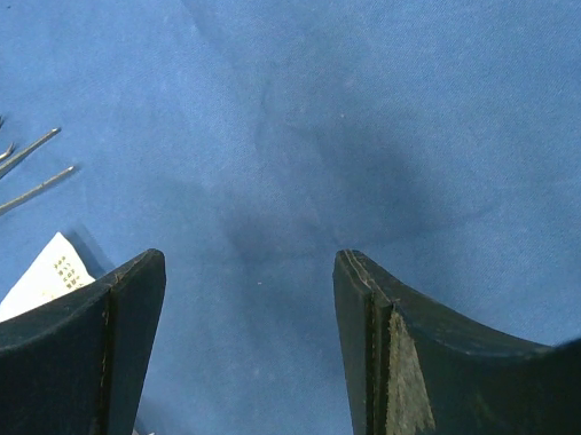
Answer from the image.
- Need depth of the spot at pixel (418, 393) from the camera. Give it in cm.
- 7 cm
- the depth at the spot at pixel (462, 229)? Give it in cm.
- 17 cm
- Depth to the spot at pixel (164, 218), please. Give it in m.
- 0.20 m
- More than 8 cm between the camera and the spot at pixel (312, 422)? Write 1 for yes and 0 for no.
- 1
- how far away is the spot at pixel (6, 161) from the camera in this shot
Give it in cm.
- 21 cm
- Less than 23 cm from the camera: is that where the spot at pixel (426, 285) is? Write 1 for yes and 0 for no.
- 1
